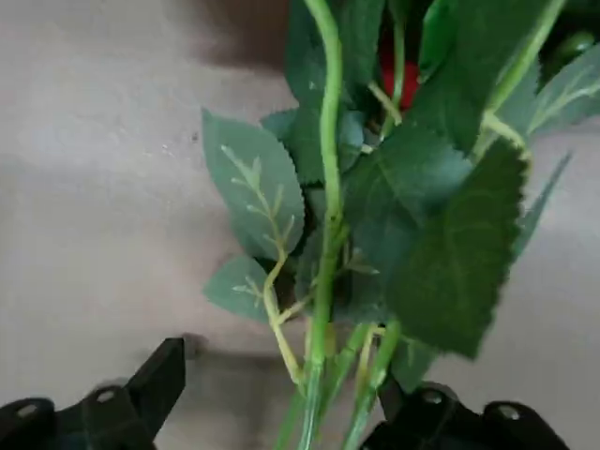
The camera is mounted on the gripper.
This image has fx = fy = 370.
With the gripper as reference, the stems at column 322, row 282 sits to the right.
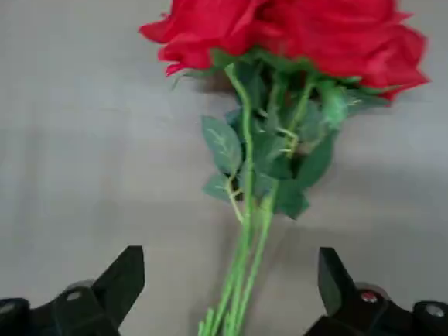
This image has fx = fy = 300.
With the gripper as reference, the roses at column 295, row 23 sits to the right.
